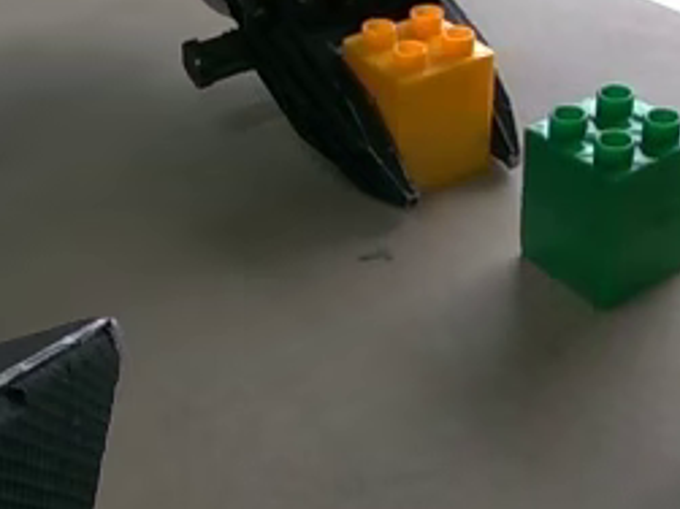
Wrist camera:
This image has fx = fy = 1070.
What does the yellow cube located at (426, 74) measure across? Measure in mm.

36mm

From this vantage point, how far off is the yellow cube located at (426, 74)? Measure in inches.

11.7in

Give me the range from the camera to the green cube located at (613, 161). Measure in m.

0.240m

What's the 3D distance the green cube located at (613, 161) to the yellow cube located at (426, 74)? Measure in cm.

7.7cm

